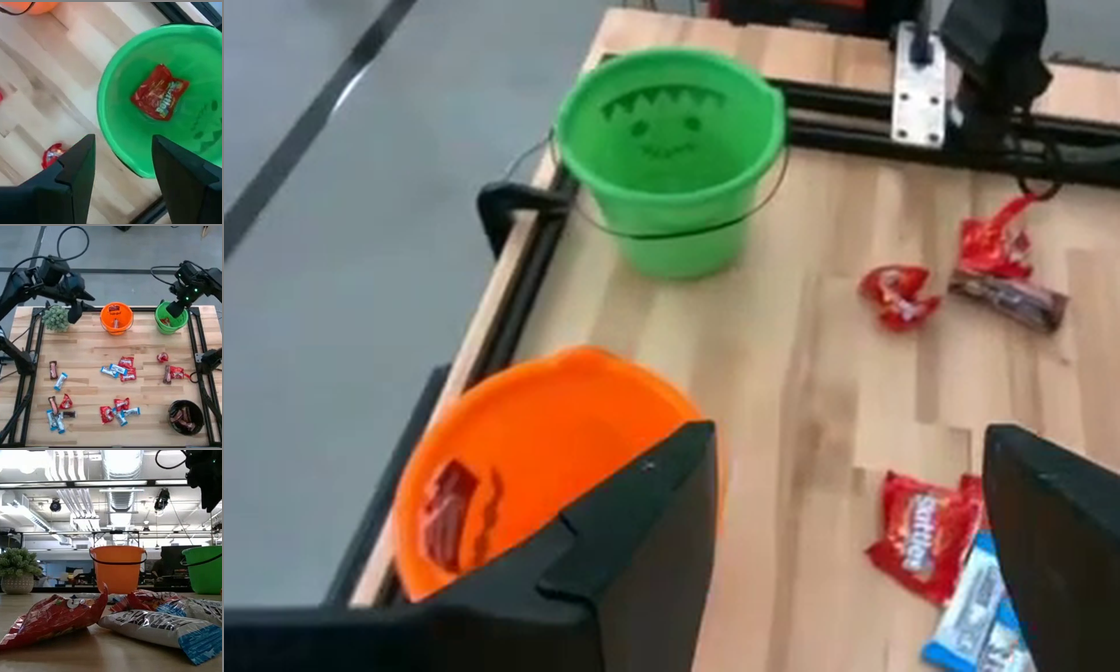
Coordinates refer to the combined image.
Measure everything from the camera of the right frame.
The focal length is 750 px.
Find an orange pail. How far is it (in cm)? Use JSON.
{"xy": [540, 445], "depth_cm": 47.2}
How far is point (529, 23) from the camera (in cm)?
219.2
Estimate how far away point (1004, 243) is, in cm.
64.6
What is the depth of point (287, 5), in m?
2.17
